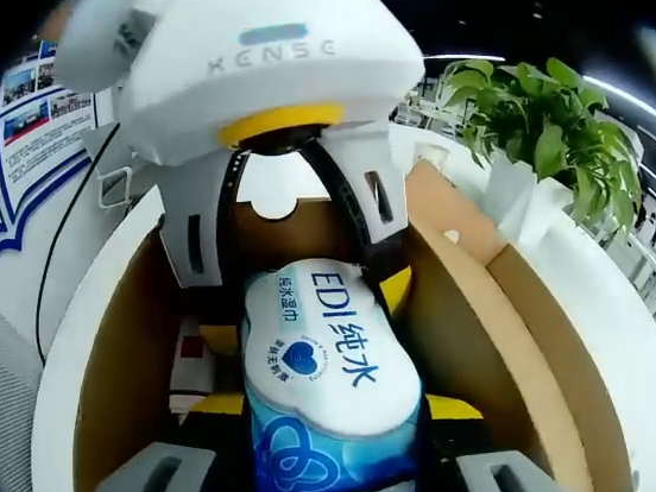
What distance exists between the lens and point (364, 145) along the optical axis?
0.327 feet

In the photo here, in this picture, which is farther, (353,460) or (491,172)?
(491,172)

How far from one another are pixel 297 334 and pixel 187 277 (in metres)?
0.058

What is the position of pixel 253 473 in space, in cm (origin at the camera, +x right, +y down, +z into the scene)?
(-2.8, 8.1, 6.0)

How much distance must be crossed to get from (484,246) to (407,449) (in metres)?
0.206

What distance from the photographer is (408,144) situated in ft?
2.621

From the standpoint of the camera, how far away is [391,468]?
0.065m

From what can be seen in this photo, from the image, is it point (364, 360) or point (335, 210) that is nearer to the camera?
point (364, 360)

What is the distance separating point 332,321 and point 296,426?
0.163 ft

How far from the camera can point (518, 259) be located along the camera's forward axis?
198mm

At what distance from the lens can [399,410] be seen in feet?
0.254

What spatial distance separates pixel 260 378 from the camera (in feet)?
0.286

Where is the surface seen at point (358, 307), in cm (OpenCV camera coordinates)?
(1.5, 3.0, 12.0)

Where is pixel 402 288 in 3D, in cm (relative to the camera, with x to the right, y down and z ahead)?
(4.2, 2.3, 13.5)

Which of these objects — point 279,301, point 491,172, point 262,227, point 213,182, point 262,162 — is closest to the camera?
point 213,182

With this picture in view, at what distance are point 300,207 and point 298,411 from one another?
11.3 centimetres

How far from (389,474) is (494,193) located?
1.411 ft

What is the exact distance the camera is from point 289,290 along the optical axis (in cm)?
12.4

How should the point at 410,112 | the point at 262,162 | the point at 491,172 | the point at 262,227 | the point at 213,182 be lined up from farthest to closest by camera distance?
1. the point at 410,112
2. the point at 262,162
3. the point at 491,172
4. the point at 262,227
5. the point at 213,182

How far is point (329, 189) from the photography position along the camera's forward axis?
112 millimetres

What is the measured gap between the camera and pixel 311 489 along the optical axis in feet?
0.192

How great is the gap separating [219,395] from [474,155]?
563 mm
